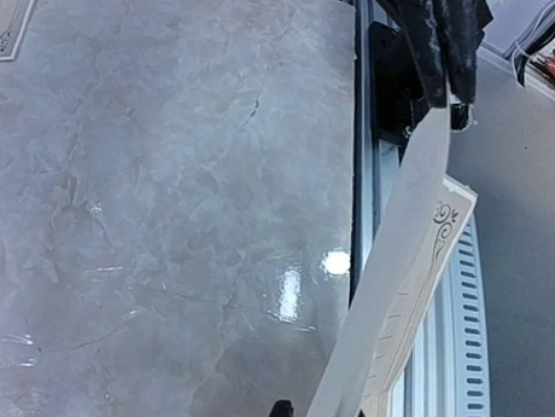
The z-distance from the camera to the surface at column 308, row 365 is 11 in.
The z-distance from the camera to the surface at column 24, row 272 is 9 in.
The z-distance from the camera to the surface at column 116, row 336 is 10 in.
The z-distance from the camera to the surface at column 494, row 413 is 12 in.
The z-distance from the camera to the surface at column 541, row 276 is 15 in.
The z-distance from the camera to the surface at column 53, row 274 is 10 in.
